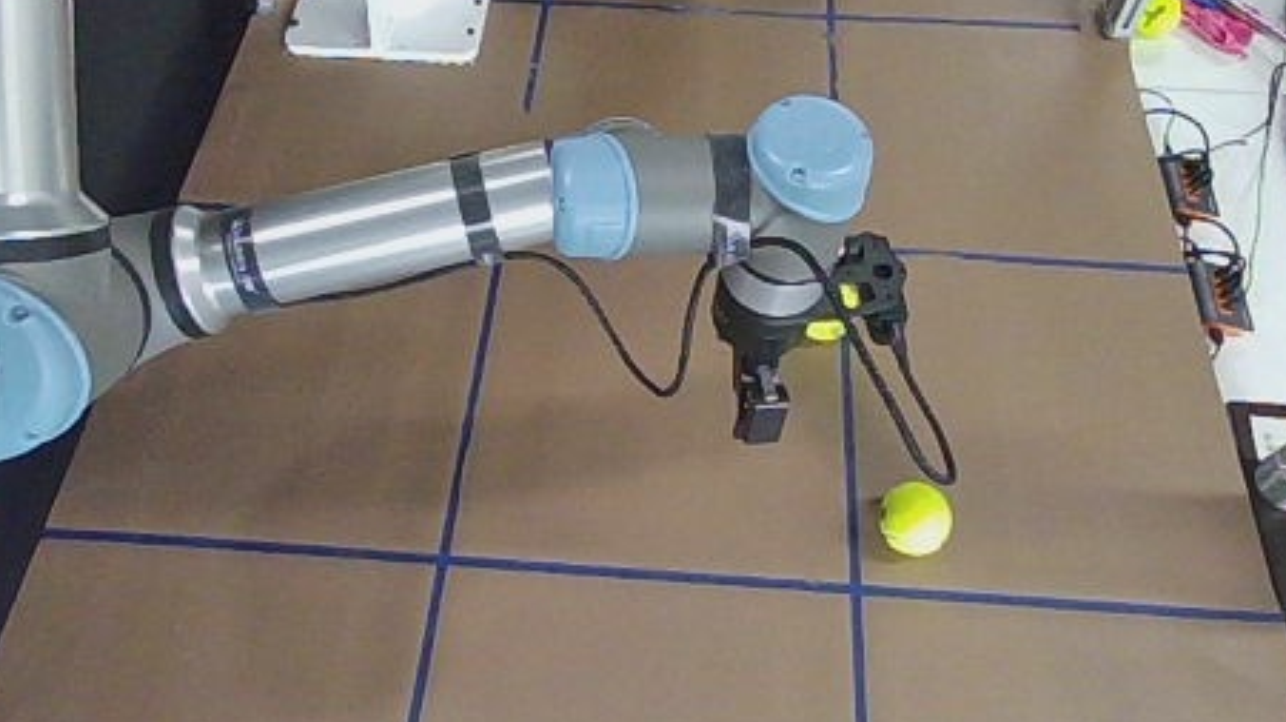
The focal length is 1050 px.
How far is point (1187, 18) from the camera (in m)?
1.575
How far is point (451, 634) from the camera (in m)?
0.981
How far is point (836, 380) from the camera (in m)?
1.135
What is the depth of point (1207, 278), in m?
1.293
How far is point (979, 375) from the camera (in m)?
1.140
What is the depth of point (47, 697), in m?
0.951
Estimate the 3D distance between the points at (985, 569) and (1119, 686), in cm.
14.8
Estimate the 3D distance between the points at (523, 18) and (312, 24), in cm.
28.6
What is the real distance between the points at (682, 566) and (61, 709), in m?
0.575
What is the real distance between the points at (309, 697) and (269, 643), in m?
0.066
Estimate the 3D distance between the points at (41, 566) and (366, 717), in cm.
36.1
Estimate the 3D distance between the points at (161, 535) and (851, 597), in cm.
67.4
